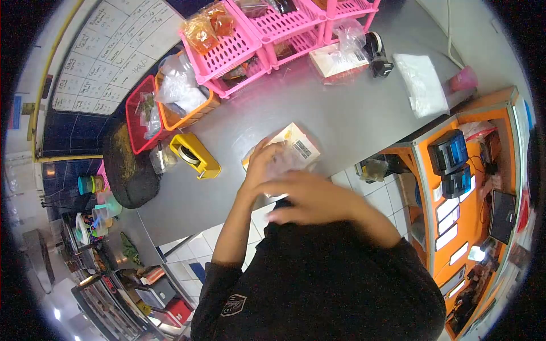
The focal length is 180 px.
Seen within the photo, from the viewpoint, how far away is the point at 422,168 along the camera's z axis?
48.3 cm

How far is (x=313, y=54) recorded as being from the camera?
18.09 inches

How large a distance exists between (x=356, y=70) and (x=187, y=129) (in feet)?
2.158

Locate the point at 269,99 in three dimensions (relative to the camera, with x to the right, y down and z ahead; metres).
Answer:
(-0.017, -0.255, 0.603)

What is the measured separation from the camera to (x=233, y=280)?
349mm

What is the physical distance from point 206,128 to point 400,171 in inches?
42.25

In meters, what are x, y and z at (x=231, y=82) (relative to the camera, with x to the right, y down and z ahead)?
(-0.154, -0.316, 0.571)

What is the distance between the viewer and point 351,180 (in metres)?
1.301

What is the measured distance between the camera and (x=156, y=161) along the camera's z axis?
0.614 metres

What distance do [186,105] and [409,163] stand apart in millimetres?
907

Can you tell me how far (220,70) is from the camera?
38.5 centimetres

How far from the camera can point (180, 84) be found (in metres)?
0.505

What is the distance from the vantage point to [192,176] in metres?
0.686

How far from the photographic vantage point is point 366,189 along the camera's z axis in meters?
1.310

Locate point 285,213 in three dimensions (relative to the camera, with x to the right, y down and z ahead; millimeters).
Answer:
(18, 67, 261)
